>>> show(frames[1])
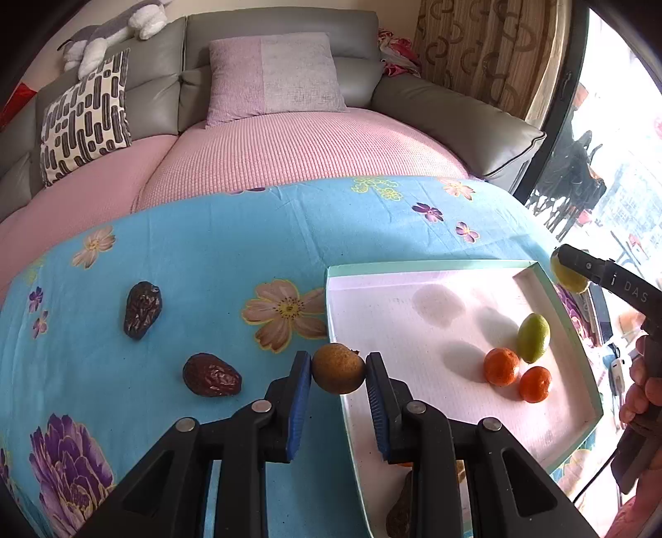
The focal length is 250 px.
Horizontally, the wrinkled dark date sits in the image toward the left.
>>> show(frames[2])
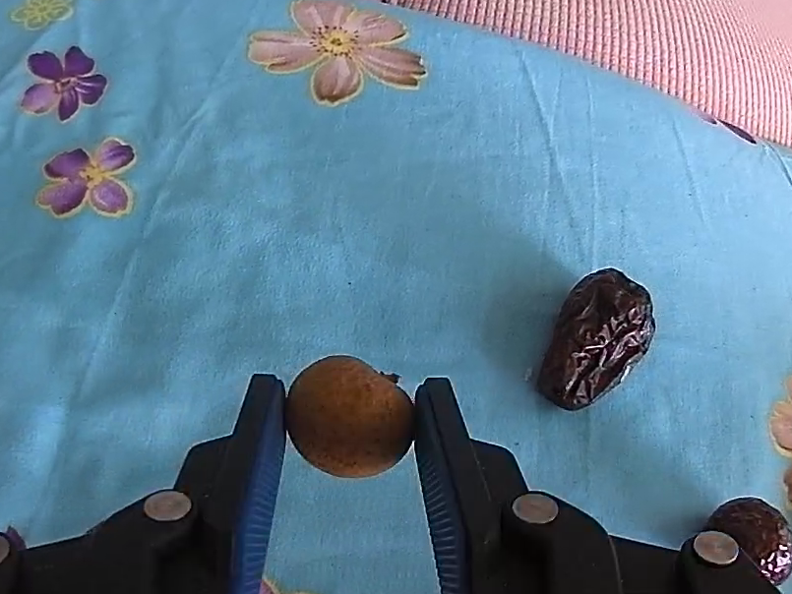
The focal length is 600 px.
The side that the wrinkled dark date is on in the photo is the right.
